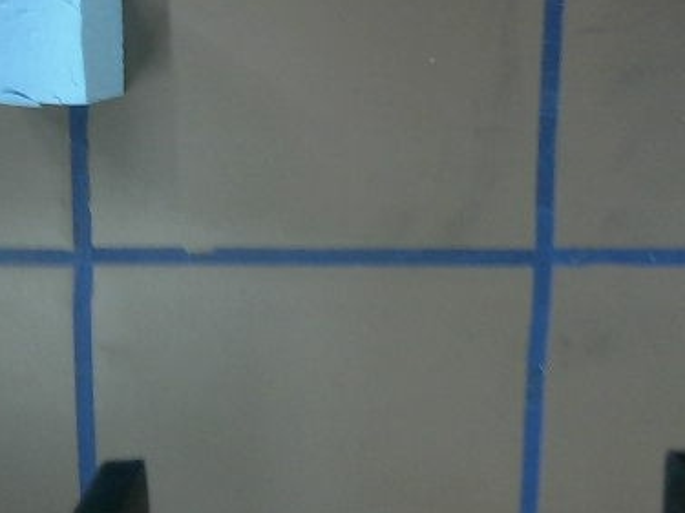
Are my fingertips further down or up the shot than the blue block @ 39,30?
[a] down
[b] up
[a] down

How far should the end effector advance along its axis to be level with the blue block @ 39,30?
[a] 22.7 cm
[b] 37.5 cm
[a] 22.7 cm

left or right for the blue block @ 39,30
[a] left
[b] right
[a] left

